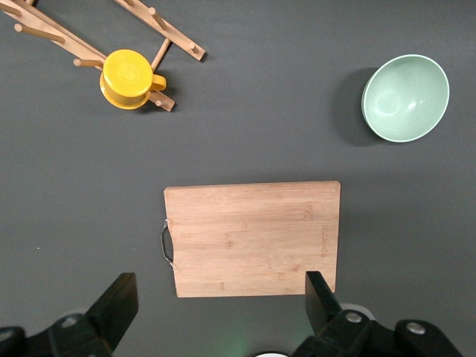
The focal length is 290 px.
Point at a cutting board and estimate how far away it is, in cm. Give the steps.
Pixel: (247, 239)
Edges: (173, 242), (337, 237)
Size in pixels = sqrt((337 - 173)^2 + (242 - 237)^2) = 164 px
True size ≈ 32.4 cm
Distance from the camera = focal length * true size / size in pixels = 290 * 32.4 / 164 = 57.3 cm
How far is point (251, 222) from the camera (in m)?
0.56
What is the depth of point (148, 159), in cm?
54.1
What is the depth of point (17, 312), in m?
0.63
